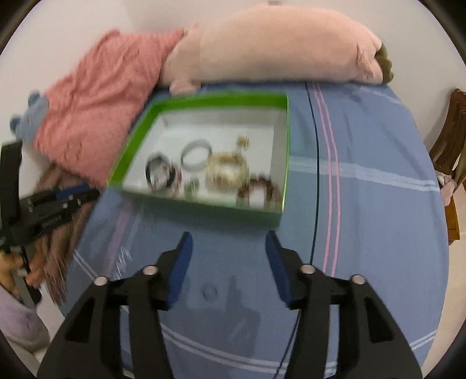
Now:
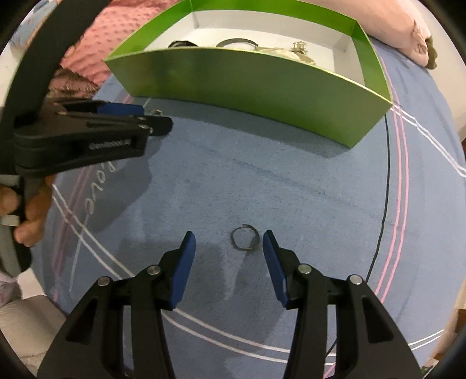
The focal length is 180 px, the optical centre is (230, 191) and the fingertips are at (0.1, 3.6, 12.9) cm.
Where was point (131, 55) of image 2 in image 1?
[123, 191]
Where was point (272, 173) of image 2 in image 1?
[225, 253]
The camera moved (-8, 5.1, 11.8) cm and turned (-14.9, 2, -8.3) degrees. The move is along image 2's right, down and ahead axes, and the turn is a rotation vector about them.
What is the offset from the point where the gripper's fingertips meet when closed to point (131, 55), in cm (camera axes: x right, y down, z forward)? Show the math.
In image 1: (123, 191)
Lens distortion: too large to triangulate
Estimated depth ~ 11.3 cm
Right of the camera ~ -9.4 cm
Down from the camera ~ -12.8 cm
From the fingertips = (right, down, depth) - fingertips = (-9.4, -12.8, 11.3) - (0.1, 3.6, 12.9) = (-9.5, -16.4, -1.6) cm
Between the fingers? no
